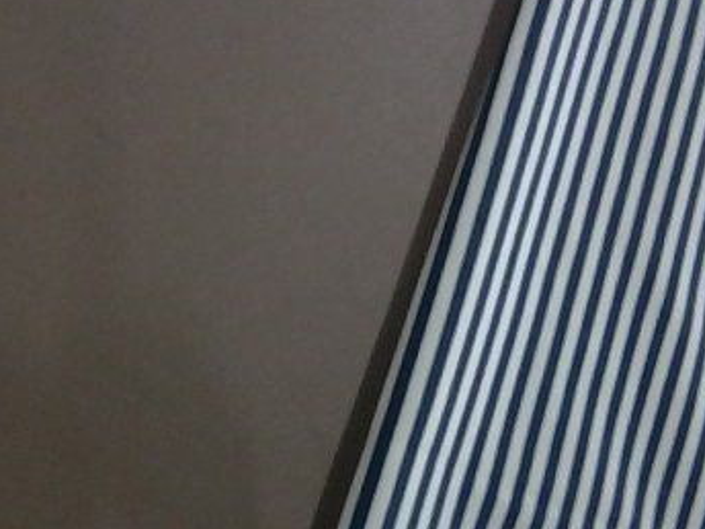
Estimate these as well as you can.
Input: Based on this photo, what's the distance between the surface at 402,302 and the surface at 31,66?
Output: 3.7 inches
Input: How far into the scene is the surface at 365,1, counting from the camera?
Output: 8.6 inches
Input: Identify whichever of the surface at 552,107 and the surface at 44,433 lies farther from the camera.
Output: the surface at 552,107
Input: The surface at 402,302 — depth?
Output: 8.4 inches
Input: How much distance lies between the surface at 695,302 and the surface at 425,470, point to point?
Output: 3.3 inches
Input: How far off is the surface at 695,302 from whoever took this picture?
Output: 9.5 inches
Input: distance from camera to the surface at 31,66?
Output: 7.4 inches
Input: Tell me the distance between the camera and the surface at 425,470.
Output: 8.1 inches
